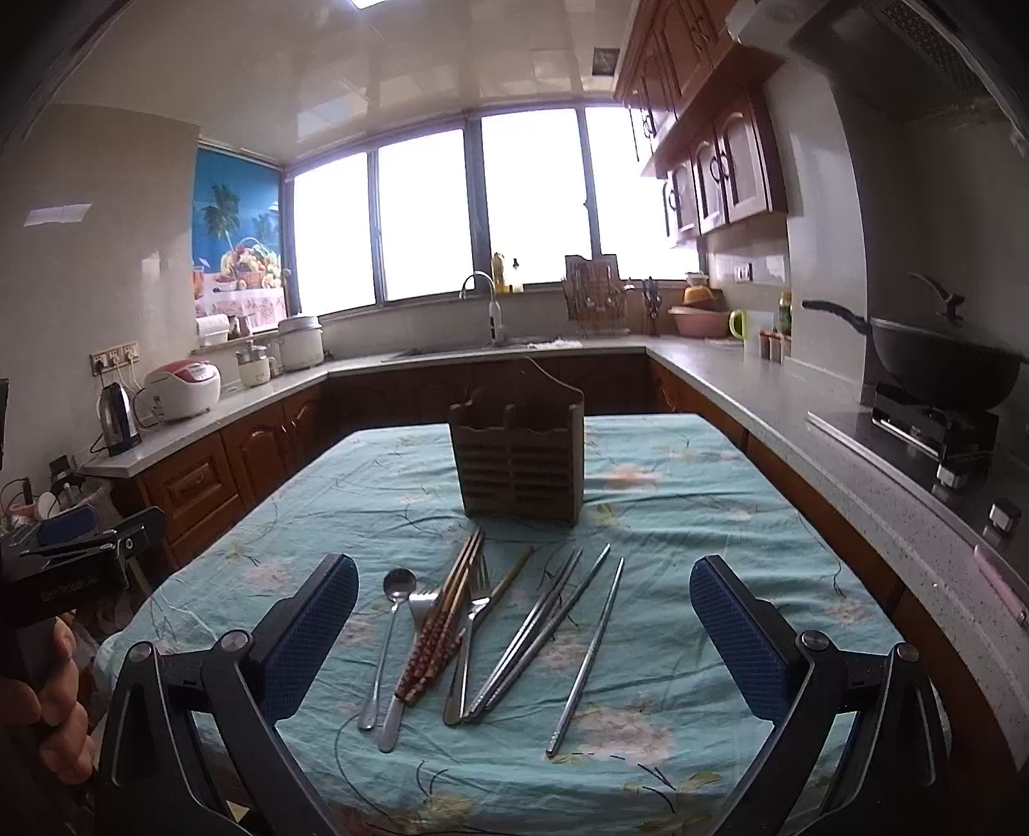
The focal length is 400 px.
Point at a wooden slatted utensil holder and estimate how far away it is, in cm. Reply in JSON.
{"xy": [516, 439], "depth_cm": 41.1}
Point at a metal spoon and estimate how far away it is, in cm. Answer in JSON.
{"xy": [398, 584], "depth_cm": 34.3}
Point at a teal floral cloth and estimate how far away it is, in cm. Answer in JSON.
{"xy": [662, 736], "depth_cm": 17.8}
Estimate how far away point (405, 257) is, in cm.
202.1
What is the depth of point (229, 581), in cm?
32.9
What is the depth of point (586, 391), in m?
1.47
